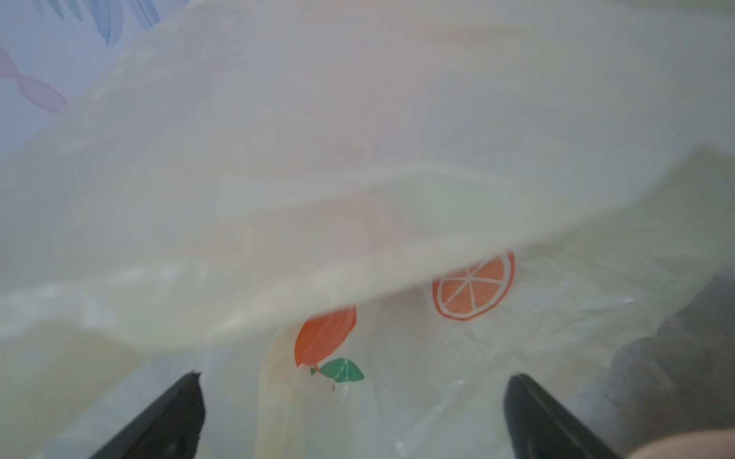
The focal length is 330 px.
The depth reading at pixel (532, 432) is 8.7 cm.
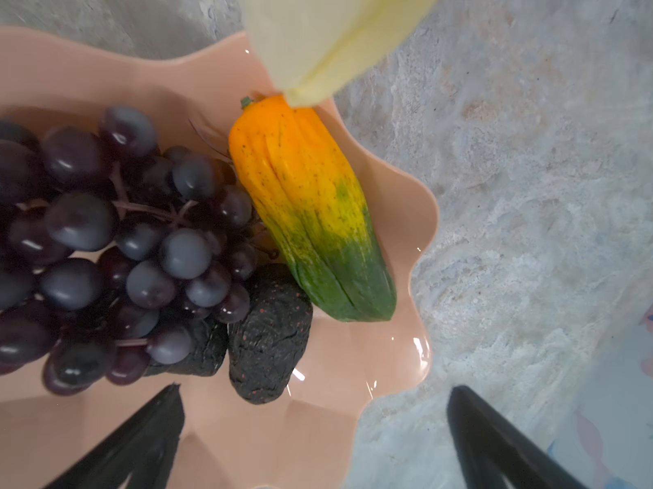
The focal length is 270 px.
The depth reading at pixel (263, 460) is 18.5 cm.
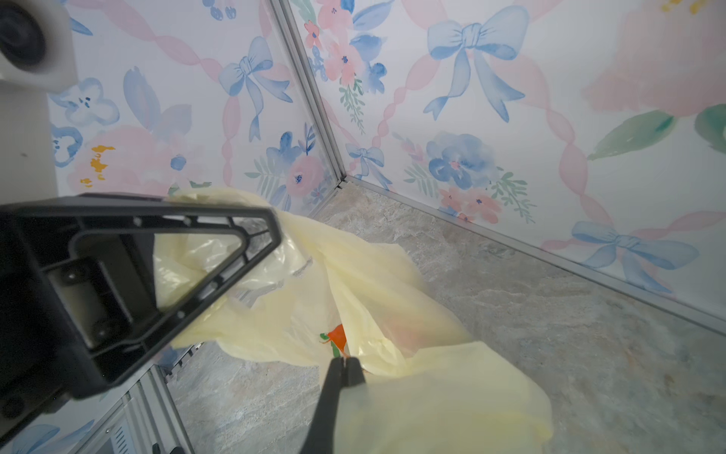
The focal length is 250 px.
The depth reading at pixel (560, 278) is 49.8 cm.
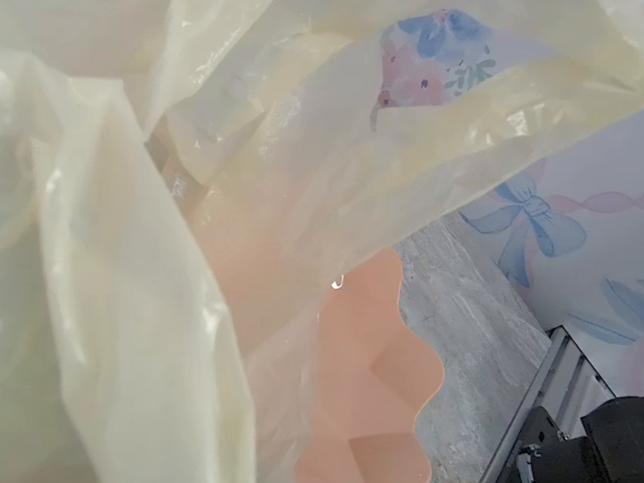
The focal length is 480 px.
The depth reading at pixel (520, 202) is 80.4 cm.
